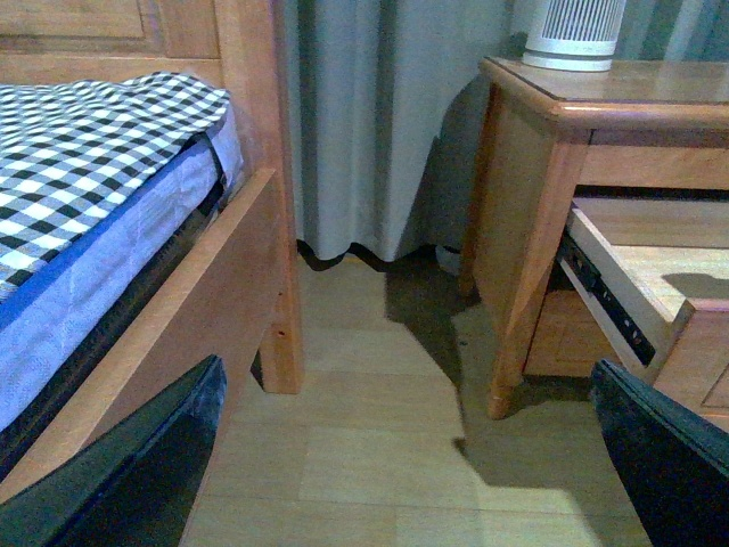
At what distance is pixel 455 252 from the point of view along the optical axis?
1081 millimetres

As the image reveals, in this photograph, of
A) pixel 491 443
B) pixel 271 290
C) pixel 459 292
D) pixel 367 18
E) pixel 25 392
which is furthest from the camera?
pixel 459 292

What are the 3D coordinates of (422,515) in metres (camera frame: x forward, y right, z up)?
(0.584, 0.075, -0.304)

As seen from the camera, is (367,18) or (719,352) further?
(367,18)

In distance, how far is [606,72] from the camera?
0.645m

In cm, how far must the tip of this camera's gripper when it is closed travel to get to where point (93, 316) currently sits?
22.1

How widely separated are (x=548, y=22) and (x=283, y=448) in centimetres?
72.5

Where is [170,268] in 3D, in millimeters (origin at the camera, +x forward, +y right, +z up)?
(344, -147, 9)

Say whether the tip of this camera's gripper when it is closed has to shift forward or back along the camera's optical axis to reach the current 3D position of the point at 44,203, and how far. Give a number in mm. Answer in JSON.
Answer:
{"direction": "forward", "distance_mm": 144}

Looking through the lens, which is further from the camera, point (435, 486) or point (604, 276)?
point (435, 486)

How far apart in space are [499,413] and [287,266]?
0.398 m

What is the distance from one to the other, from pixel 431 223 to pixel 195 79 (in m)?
0.665

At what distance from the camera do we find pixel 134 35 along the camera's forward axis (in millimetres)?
480

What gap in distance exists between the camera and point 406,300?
1.010 meters

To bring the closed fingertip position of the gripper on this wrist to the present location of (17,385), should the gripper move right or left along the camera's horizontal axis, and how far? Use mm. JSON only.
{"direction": "left", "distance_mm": 165}

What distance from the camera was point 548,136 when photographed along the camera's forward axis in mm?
485

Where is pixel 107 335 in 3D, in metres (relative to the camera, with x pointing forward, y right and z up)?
(0.268, -0.152, -0.033)

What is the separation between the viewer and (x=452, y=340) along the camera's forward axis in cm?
89.2

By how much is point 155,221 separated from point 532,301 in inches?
17.64

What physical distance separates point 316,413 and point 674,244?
0.539 m

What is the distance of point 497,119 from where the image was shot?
724 mm

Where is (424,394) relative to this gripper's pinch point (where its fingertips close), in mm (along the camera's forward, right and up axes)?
(659, 92, -171)

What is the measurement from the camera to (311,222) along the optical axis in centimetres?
102.8

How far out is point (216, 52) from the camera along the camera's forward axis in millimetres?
479

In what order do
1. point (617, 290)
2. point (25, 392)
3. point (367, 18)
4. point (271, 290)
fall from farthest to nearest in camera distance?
point (367, 18), point (271, 290), point (617, 290), point (25, 392)

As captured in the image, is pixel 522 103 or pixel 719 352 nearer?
pixel 719 352

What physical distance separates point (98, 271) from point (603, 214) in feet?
1.640
